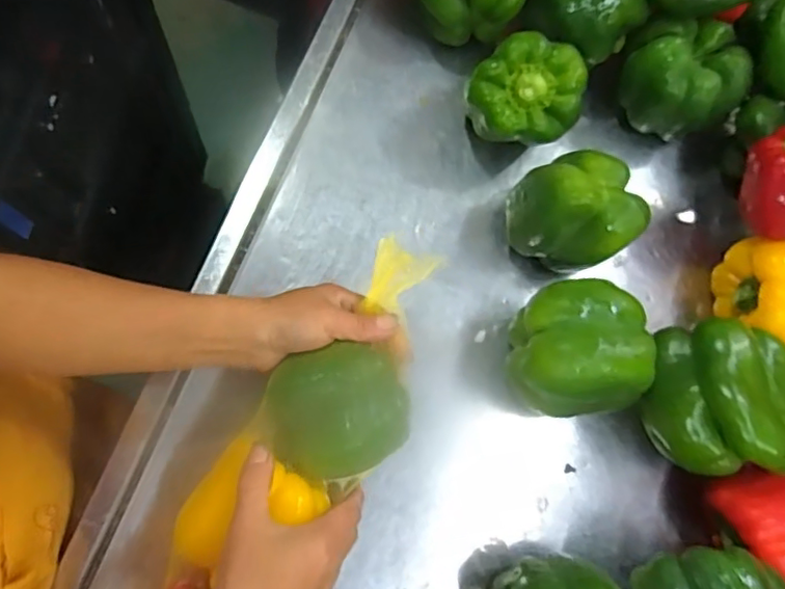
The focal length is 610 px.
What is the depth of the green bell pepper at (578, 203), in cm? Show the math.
Edge pixels: (504, 210), (650, 210)
Actual size ≈ 12.3 cm
Apparent size = 650 - 504 = 146 px
Depth = focal length * actual size / apparent size = 610 * 12.3 / 146 = 51.4 cm
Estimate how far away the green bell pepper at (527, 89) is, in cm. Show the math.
Edge pixels: (465, 86), (587, 86)
Actual size ≈ 10.7 cm
Apparent size = 587 - 465 = 122 px
Depth = focal length * actual size / apparent size = 610 * 10.7 / 122 = 53.5 cm
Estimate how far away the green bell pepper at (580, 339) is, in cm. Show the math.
Edge pixels: (508, 348), (656, 348)
Actual size ≈ 11.7 cm
Apparent size = 656 - 508 = 148 px
Depth = focal length * actual size / apparent size = 610 * 11.7 / 148 = 48.2 cm
